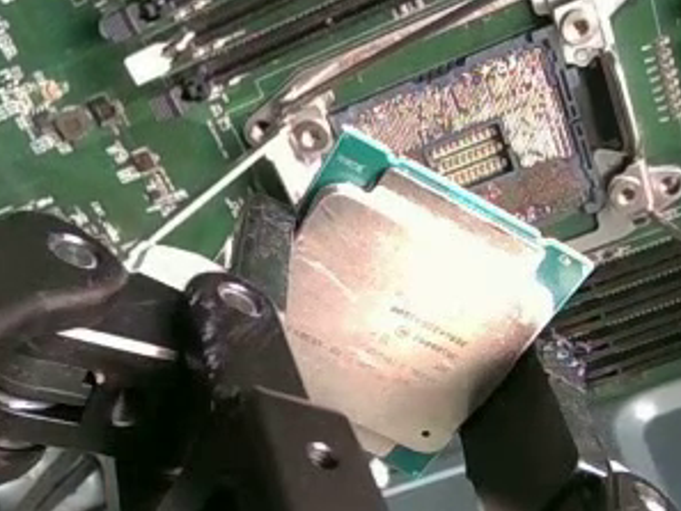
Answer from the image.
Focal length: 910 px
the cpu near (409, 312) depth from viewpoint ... 142 millimetres
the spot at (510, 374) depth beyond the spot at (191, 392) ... 40 millimetres
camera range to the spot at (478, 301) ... 141 millimetres
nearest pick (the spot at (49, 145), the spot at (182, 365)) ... The spot at (182, 365)
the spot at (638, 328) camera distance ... 266 millimetres
